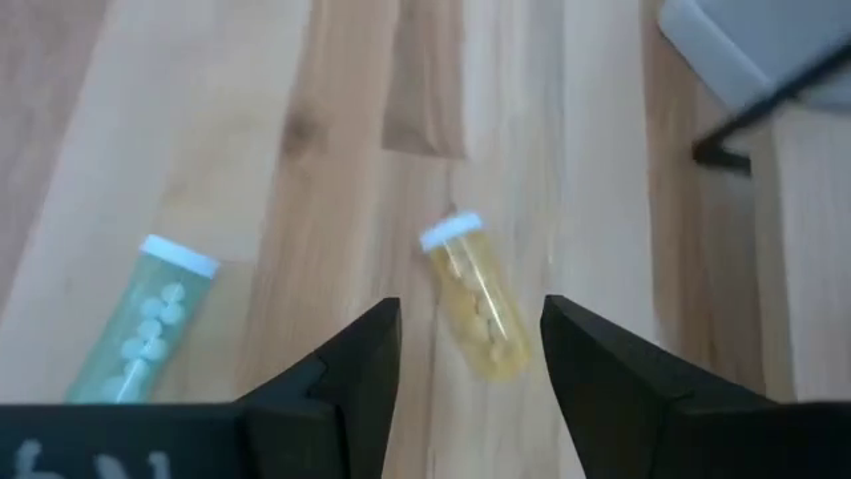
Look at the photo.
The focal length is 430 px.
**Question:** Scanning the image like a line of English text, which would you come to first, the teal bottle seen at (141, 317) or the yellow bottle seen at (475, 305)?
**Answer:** The teal bottle.

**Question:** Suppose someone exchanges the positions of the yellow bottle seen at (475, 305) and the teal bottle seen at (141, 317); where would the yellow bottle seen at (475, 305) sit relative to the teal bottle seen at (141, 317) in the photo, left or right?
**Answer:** Left.

